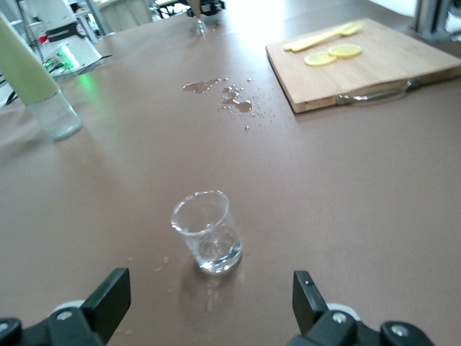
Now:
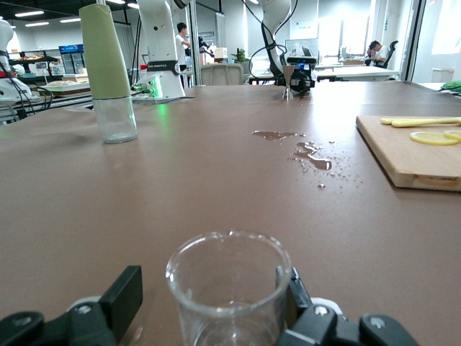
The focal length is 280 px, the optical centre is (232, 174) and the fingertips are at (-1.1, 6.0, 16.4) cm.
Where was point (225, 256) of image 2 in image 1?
[196, 206]
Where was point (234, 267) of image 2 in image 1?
[203, 209]
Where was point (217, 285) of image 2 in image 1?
[198, 221]
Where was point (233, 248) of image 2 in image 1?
[199, 200]
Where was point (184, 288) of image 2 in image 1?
[182, 229]
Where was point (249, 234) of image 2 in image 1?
[205, 191]
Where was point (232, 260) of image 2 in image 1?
[200, 206]
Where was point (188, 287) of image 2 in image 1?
[184, 227]
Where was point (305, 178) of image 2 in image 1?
[234, 124]
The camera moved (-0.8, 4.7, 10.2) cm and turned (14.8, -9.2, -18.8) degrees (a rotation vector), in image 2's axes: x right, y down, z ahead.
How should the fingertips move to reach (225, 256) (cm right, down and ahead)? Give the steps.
In image 1: (196, 206)
Lens distortion: small, but the parallax is too slight for a reliable depth
Depth by eye ≈ 15.3 cm
Right of the camera = (x − centre x) × depth / focal length = (225 − 232) × 15.3 / 280 = -0.4 cm
Down from the camera = (y − centre y) × depth / focal length = (256 − 174) × 15.3 / 280 = 4.5 cm
Offset = (right, down, depth) − fingertips = (-0.4, 4.5, 15.3) − (-1.1, 6.0, 16.4) = (0.7, -1.5, -1.1) cm
Between the fingers? maybe
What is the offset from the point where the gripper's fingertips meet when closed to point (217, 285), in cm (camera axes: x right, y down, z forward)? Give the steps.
In image 1: (198, 221)
Lens distortion: small
With the camera's turn undone = (198, 221) rotated by (-14.8, 9.2, 18.8) degrees = (215, 291)
Parallax in y = 291 − 285 = 6 px, too small to triangulate
Depth by eye ≈ 15.9 cm
Right of the camera = (x − centre x) × depth / focal length = (217 − 232) × 15.9 / 280 = -0.9 cm
Down from the camera = (y − centre y) × depth / focal length = (285 − 174) × 15.9 / 280 = 6.3 cm
Offset = (right, down, depth) − fingertips = (-0.9, 6.3, 15.9) − (-1.1, 6.0, 16.4) = (0.2, 0.3, -0.5) cm
Between the fingers? yes
